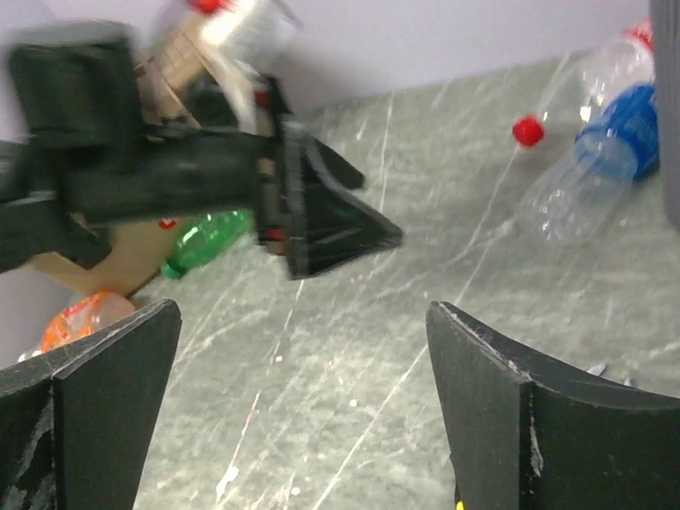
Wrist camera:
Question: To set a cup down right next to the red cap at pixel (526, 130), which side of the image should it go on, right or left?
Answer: right

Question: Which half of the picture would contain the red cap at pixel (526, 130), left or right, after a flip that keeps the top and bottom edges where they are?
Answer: left

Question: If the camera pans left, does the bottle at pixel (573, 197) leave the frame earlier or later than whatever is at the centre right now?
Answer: earlier

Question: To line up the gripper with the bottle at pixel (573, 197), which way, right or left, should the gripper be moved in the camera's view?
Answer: right

